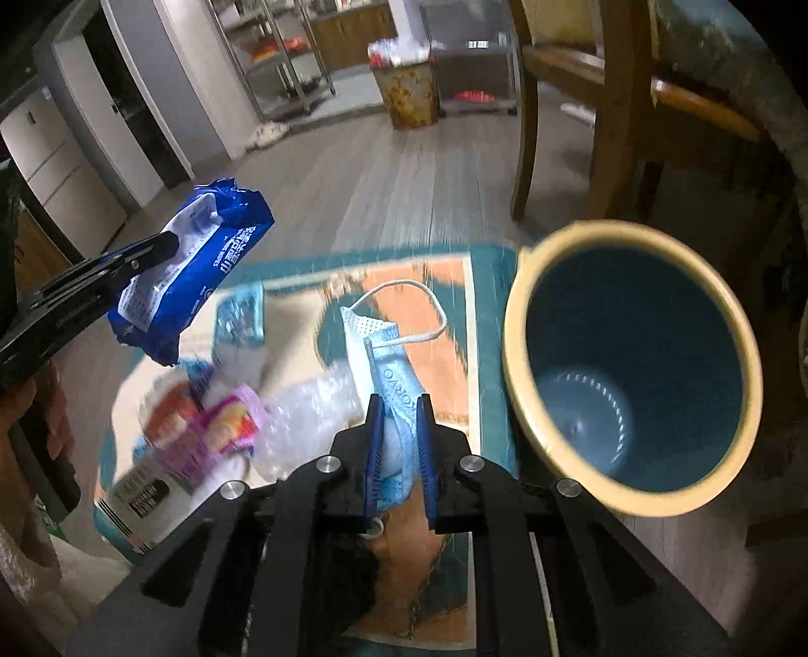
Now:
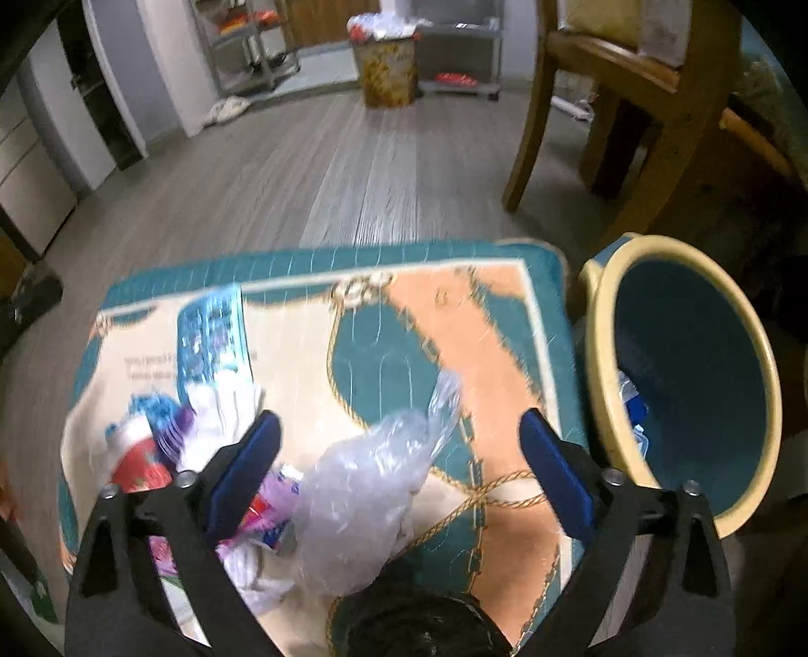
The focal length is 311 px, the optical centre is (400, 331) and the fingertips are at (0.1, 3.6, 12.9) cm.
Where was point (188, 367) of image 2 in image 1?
[221, 339]
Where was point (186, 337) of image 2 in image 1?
[221, 319]
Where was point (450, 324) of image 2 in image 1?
[404, 308]
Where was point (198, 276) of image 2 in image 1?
[233, 278]
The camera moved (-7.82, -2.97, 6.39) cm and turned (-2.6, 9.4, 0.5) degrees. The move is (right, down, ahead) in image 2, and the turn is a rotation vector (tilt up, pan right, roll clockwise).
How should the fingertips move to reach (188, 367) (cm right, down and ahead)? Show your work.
Same point in image 1: (221, 339)
Lens distortion: too large to triangulate
Depth ≈ 20.5 cm
Right of the camera ≈ -17.0 cm
Down from the camera ≈ 2.9 cm
From the fingertips = (right, down, depth) - fingertips = (-17.0, 2.9, 20.5) - (0.1, 3.6, 12.9) = (-17.1, -0.7, 7.6) cm
Between the fingers? no
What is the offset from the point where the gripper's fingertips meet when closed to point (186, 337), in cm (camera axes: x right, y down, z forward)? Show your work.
Same point in image 1: (221, 319)
Lens distortion: too large to triangulate
Depth ≈ 22.0 cm
Right of the camera ≈ -18.4 cm
Down from the camera ≈ 0.5 cm
From the fingertips = (right, down, depth) - fingertips = (-18.4, 0.5, 22.0) - (0.1, 3.6, 12.9) = (-18.5, -3.1, 9.1) cm
Between the fingers? no
